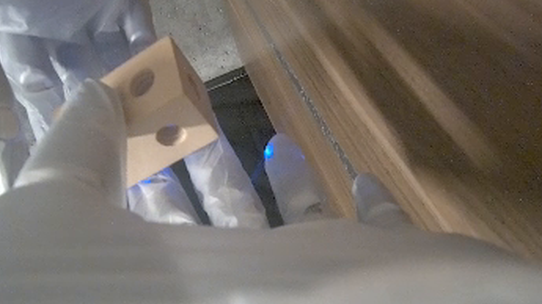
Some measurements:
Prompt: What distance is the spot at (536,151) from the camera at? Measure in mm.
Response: 124 mm

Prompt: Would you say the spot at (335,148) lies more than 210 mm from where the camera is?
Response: yes

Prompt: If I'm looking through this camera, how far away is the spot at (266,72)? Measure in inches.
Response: 23.4 in

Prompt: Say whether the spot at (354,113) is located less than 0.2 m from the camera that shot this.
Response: no

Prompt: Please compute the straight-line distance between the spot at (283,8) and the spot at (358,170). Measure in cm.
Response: 16.6 cm

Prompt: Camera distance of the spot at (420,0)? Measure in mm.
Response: 160 mm

